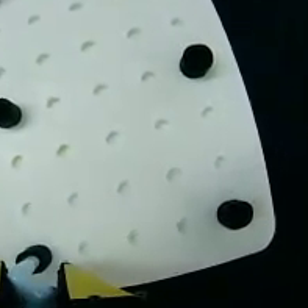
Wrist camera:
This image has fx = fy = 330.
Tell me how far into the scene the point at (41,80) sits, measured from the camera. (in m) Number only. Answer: 0.129
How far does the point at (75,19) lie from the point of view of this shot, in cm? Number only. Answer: 13.2
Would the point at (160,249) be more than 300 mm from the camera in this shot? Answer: Nope
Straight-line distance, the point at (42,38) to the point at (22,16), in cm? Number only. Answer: 1.6
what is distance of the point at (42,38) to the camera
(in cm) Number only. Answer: 13.0
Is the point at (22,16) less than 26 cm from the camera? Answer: Yep
